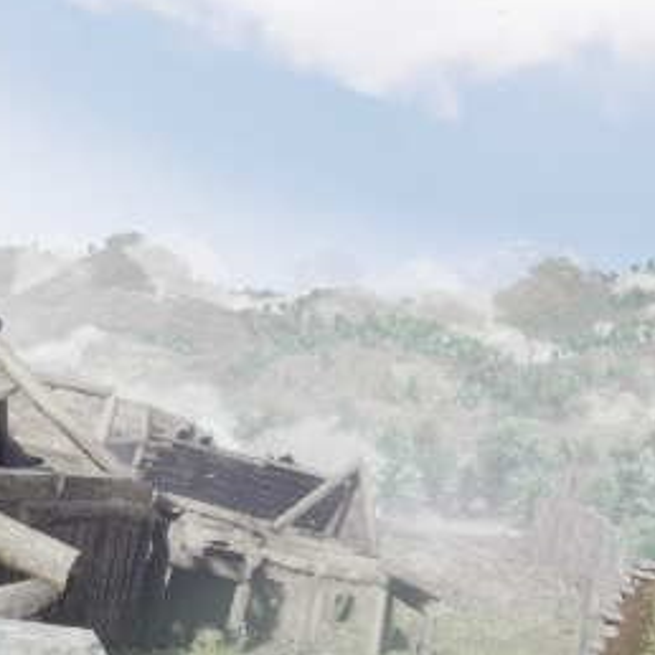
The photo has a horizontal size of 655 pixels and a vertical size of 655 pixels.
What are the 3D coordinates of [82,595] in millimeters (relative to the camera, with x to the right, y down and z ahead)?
(-4249, 4908, 15230)

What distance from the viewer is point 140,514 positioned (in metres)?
17.2

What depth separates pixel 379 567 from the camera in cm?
2638

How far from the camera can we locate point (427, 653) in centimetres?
2636

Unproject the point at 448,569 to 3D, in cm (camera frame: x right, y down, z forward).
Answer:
(918, 1815, 5824)

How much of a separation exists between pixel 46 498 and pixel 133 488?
3676 millimetres

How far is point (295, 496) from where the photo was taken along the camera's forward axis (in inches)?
1293

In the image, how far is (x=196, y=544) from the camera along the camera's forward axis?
22.3 metres

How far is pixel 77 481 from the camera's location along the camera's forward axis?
46.4 ft

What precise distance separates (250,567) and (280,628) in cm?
333

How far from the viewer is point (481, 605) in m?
42.8

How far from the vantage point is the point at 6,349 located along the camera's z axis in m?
18.9

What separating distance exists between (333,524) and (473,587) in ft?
47.4

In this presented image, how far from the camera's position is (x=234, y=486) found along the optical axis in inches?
1286

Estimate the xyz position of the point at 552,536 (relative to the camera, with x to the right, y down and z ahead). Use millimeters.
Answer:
(18923, 17688, 64451)
